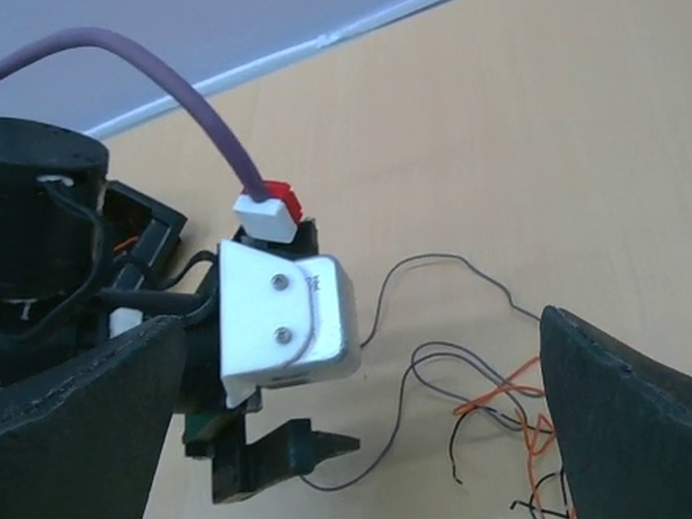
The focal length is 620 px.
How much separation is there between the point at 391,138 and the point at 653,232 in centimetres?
23.3

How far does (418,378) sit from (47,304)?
0.224m

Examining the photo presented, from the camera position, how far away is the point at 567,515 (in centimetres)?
31.2

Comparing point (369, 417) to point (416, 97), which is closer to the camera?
point (369, 417)

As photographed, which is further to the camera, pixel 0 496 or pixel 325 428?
pixel 325 428

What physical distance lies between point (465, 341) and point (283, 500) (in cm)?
15.3

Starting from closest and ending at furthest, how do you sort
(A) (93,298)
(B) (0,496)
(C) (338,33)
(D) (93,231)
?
(B) (0,496), (D) (93,231), (A) (93,298), (C) (338,33)

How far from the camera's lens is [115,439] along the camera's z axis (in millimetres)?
114

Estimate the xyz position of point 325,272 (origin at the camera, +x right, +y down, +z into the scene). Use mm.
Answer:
(-7, 4, 221)

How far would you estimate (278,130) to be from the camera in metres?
0.606

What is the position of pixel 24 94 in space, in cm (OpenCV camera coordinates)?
(-39.1, -20.1, 76.9)

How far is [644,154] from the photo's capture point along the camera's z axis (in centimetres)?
39.7

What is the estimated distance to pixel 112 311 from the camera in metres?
0.268

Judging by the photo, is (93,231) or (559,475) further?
(559,475)

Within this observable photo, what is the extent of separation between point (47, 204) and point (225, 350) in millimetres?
82

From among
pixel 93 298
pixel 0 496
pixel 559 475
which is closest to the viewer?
pixel 0 496

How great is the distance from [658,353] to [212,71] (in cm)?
57.9

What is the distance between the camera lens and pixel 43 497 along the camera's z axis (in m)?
0.091

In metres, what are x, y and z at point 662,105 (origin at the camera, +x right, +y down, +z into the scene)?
(0.217, -0.105, 0.409)

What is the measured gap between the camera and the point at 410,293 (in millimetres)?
430

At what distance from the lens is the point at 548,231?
0.402m

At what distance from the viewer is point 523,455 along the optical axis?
33.7 cm

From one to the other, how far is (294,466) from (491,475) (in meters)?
0.139
